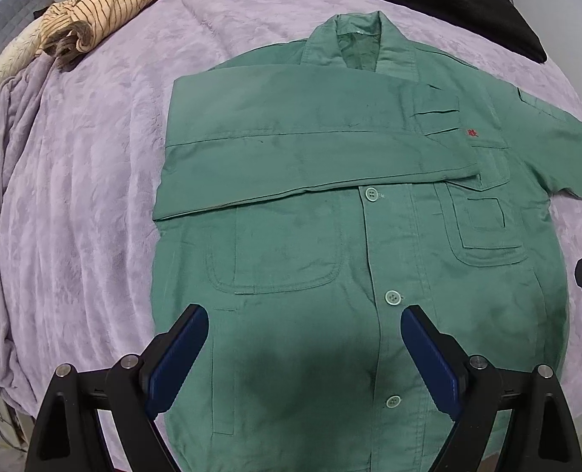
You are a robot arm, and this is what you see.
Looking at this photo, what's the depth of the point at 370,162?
27.2 centimetres
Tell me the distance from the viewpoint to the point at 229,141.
28.9 centimetres
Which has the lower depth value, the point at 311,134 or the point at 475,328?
the point at 475,328
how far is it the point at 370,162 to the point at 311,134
7.4 centimetres
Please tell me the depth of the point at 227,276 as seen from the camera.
25.0 centimetres
